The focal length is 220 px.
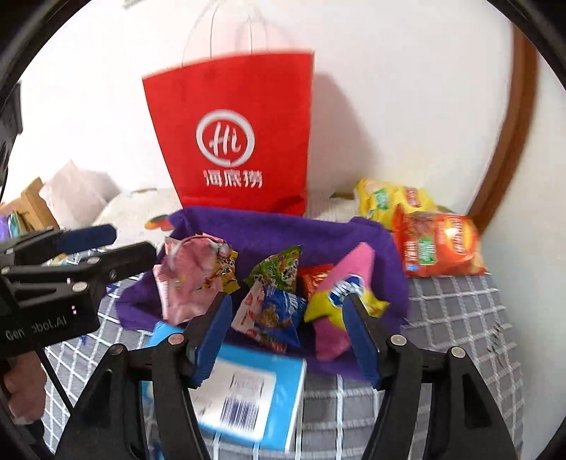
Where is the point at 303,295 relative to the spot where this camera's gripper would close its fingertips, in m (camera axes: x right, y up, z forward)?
(0.019, -0.032, 0.139)

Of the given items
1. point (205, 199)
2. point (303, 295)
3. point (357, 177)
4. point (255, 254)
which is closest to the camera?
point (303, 295)

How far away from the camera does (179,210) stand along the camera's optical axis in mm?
338

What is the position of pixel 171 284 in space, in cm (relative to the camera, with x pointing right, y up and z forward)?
(-12.7, -4.7, 21.0)

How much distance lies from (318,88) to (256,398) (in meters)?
0.432

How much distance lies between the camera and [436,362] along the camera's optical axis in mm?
61

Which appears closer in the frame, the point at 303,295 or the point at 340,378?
the point at 340,378

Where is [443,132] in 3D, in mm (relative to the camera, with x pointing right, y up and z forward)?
(323, 224, 323)

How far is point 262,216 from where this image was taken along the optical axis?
336mm

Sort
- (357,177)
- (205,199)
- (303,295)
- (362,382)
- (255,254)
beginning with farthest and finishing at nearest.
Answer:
(357,177) → (205,199) → (255,254) → (303,295) → (362,382)

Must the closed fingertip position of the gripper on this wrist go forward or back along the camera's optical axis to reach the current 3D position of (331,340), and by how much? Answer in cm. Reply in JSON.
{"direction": "forward", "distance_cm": 7.9}

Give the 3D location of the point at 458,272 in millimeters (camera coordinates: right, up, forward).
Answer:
(285, -53, 279)

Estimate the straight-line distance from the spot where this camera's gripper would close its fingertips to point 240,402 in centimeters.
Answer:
10.6

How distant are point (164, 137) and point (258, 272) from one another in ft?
0.796

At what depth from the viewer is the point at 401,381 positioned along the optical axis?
5.2 cm

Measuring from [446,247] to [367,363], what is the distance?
11.81 inches

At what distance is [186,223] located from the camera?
0.331 meters

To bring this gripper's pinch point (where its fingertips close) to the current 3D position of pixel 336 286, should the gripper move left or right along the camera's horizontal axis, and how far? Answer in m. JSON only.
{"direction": "right", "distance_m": 0.047}

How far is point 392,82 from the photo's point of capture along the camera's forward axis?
0.907 ft

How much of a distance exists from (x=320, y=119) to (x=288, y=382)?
39.4cm

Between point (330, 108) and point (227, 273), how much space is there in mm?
322

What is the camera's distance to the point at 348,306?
0.105 metres

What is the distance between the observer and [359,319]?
89 mm

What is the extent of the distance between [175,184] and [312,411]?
0.385 meters

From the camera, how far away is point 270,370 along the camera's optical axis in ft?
0.533

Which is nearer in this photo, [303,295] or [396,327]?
[396,327]
